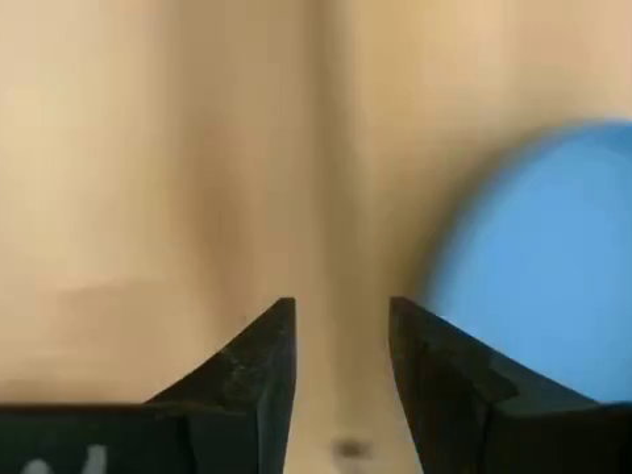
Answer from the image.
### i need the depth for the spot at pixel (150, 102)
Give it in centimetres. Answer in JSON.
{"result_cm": 20.5}

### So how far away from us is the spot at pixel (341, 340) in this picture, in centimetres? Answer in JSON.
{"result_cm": 25.5}

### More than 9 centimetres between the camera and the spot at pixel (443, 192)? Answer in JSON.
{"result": true}

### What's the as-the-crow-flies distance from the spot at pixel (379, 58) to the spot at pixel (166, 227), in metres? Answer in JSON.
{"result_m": 0.130}

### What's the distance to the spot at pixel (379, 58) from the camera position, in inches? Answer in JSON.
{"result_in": 7.6}

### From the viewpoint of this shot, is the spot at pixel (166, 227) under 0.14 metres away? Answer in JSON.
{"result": false}

